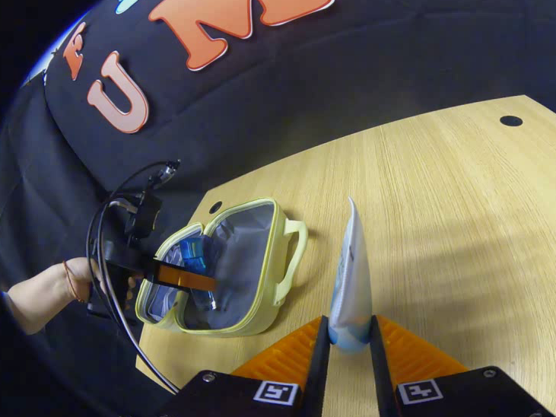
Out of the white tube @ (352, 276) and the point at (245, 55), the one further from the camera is the point at (245, 55).
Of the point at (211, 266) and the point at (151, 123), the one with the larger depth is the point at (151, 123).
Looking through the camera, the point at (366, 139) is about 56 cm away.
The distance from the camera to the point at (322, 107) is 54 cm.
